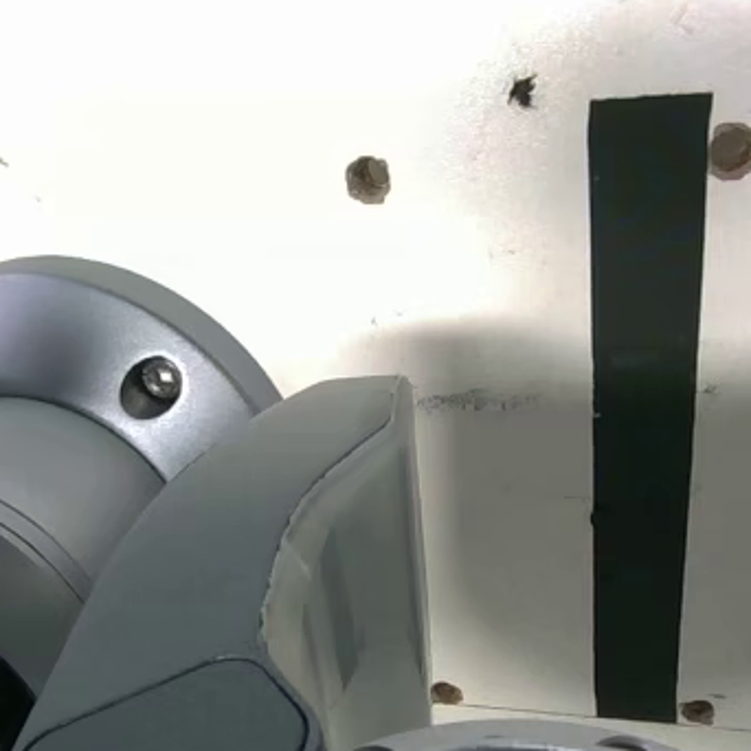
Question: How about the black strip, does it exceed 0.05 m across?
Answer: No

